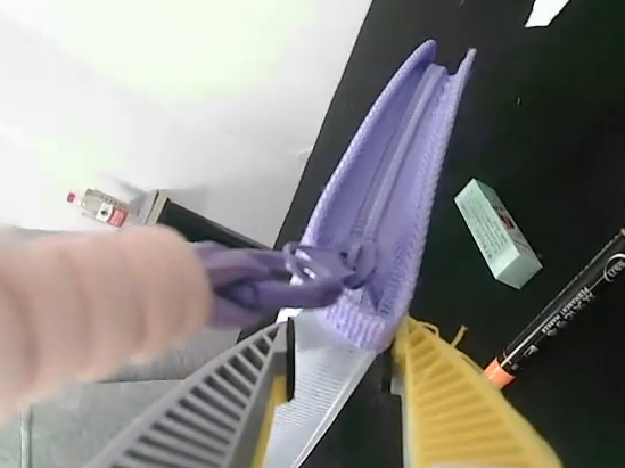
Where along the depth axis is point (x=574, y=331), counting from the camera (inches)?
8.2
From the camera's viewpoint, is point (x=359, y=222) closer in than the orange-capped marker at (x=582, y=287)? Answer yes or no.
yes
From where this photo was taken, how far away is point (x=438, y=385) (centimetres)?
9.9
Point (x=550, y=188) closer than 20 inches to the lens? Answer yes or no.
yes
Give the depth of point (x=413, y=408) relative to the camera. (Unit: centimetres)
9.6
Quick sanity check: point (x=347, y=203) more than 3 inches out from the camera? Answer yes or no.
yes
